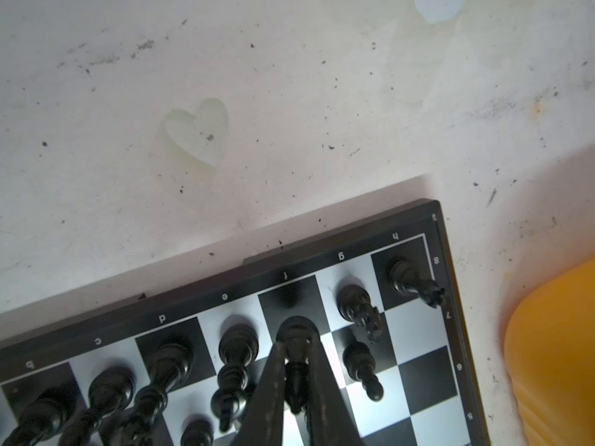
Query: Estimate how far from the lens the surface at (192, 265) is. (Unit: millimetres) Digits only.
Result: 143
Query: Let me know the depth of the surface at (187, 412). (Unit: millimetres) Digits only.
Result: 134
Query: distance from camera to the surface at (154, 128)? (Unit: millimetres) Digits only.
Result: 133
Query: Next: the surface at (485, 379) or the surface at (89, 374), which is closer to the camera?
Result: surface at (89, 374)
